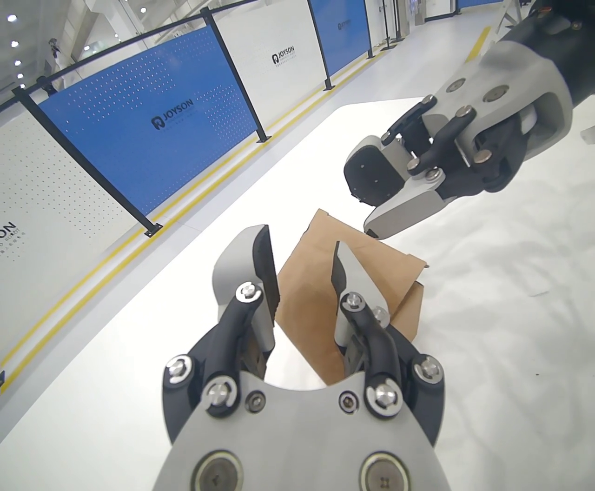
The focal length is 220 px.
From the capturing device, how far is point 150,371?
24.4 cm

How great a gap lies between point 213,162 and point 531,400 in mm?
2366

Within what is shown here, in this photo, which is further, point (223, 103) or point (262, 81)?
point (262, 81)

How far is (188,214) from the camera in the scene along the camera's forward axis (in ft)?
6.060

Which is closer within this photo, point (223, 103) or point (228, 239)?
point (228, 239)

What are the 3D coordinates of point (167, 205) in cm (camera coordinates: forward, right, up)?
(192.5, -119.2, 35.9)

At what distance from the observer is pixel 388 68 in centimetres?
274.0

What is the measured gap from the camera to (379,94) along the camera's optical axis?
2240mm

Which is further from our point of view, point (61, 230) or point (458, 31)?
point (458, 31)

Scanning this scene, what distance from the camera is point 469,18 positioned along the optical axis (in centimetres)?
352.8

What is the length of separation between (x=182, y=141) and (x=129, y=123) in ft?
1.271

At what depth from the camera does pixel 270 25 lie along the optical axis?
2088 millimetres

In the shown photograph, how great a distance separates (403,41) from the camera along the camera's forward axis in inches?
141.91

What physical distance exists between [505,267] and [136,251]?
212.1 cm

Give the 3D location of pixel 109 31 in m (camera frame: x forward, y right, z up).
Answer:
(1.893, -1.860, 2.059)

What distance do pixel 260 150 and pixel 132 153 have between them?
1.110 m

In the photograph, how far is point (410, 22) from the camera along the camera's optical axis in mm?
3883

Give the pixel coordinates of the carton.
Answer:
(375, 273)
